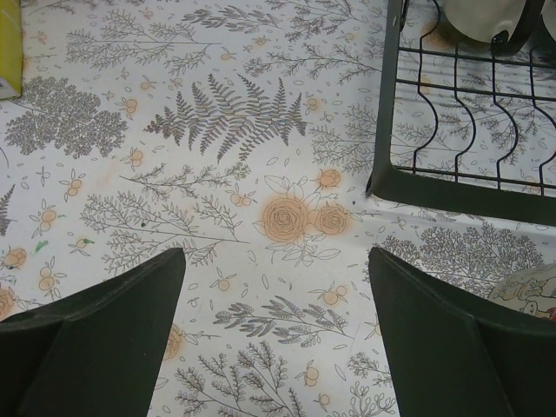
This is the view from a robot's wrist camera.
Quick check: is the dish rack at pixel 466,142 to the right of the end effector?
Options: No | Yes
Yes
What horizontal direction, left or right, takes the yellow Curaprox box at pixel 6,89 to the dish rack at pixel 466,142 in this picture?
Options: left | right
right
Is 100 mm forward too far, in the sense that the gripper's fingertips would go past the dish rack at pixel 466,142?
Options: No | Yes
No
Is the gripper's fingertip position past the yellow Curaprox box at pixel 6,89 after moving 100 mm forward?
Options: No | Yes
No
